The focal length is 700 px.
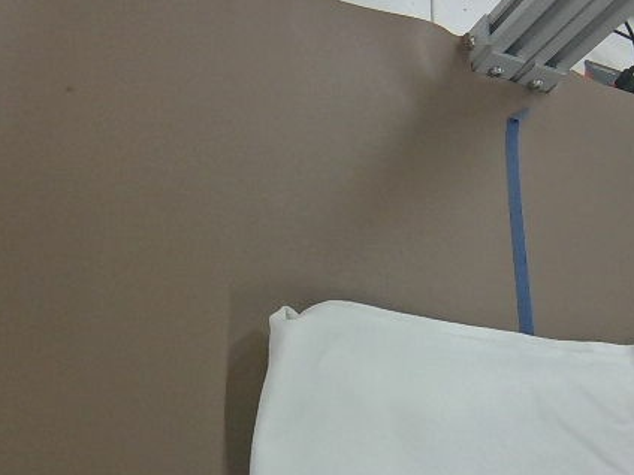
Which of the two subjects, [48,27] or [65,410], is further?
[48,27]

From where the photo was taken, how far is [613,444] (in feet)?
1.319

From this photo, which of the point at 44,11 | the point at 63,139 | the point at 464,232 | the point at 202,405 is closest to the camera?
the point at 202,405

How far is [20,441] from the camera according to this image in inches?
11.44

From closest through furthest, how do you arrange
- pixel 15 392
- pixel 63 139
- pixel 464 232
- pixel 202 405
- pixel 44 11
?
pixel 15 392
pixel 202 405
pixel 63 139
pixel 44 11
pixel 464 232

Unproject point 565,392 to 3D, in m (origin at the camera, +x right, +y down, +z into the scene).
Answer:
(0.144, 0.090, 0.404)

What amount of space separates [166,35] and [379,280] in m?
0.184

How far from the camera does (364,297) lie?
0.381 meters

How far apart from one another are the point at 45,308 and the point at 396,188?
209 millimetres

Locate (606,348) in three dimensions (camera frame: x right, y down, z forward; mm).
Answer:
(177, 68, 427)

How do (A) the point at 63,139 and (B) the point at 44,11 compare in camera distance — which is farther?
(B) the point at 44,11

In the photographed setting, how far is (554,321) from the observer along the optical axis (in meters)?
0.422

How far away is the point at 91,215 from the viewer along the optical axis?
0.341 meters

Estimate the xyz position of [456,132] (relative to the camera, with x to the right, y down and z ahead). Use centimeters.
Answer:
(9.0, -6.8, 45.2)

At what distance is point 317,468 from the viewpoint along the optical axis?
332 millimetres

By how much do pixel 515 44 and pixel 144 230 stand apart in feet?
0.880

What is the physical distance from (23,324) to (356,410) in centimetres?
16.5

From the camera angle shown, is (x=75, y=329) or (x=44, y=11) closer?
(x=75, y=329)

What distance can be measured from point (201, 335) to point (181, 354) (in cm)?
1.4

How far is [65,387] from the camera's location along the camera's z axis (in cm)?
30.5

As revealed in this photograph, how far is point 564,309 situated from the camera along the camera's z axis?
42.8 centimetres

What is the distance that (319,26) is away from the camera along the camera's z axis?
443mm

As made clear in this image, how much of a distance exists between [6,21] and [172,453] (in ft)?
0.780
